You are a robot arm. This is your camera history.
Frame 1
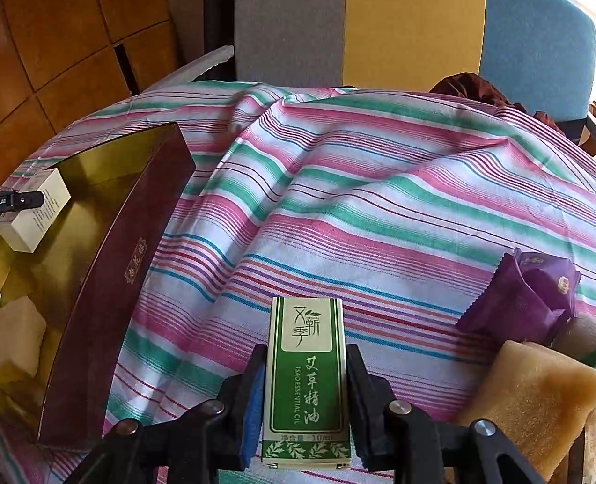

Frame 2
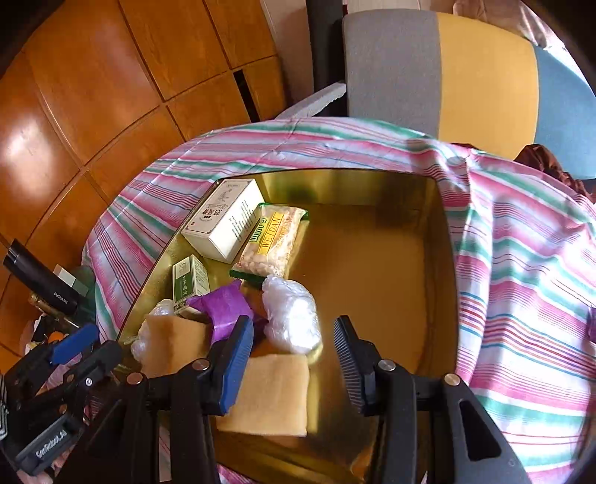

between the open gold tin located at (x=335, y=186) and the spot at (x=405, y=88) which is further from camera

The spot at (x=405, y=88)

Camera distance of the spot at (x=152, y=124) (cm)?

62.1cm

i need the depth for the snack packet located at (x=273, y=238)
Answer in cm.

23.1cm

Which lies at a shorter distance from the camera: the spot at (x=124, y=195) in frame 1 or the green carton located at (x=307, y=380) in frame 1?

The green carton located at (x=307, y=380) in frame 1

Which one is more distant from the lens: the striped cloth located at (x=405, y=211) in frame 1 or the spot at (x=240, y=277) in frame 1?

The striped cloth located at (x=405, y=211) in frame 1

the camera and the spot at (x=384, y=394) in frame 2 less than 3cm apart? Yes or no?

No

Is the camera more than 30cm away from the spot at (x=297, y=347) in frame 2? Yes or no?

No

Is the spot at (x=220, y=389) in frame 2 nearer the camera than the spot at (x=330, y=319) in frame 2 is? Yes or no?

Yes

